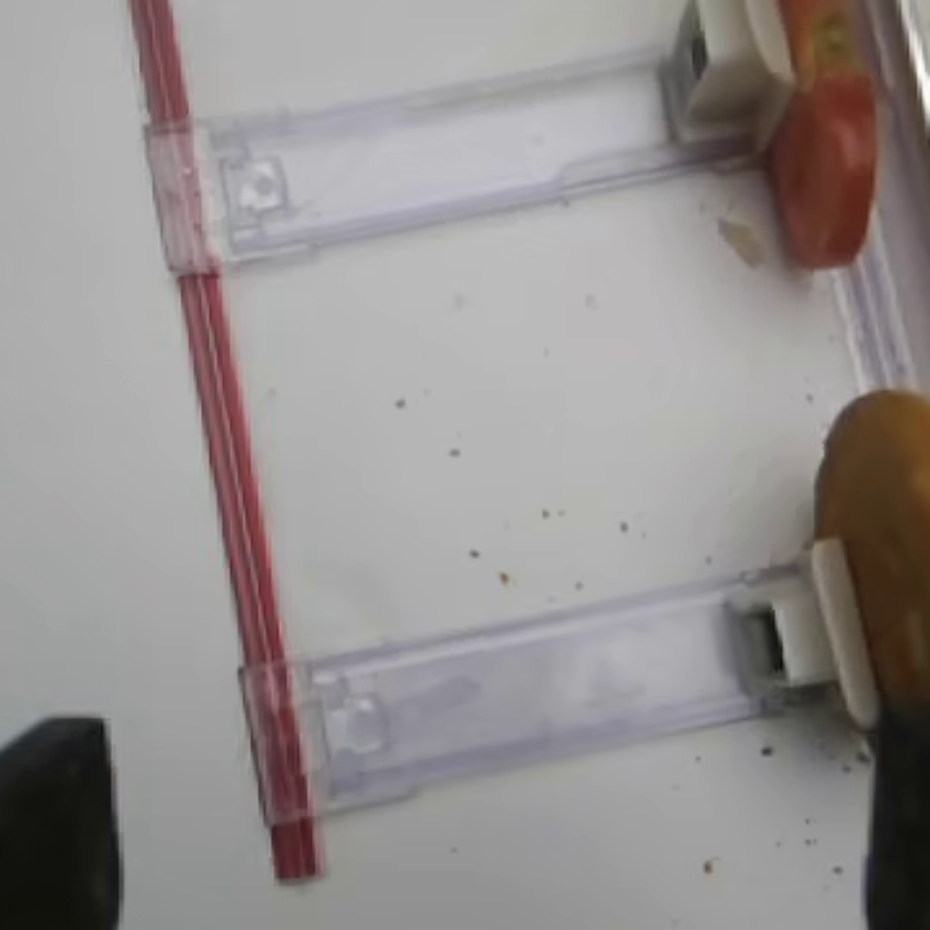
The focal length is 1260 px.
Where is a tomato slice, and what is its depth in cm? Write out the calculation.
Pixel: (825, 156)
Endpoints: (824, 78), (824, 267)
Apparent size = 267 - 78 = 189 px
True size: about 4.1 cm
Distance = focal length * true size / apparent size = 1260 * 4.1 / 189 = 27.3 cm
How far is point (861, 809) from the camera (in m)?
0.309
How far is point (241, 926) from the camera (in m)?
0.308
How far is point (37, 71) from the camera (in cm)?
33.1
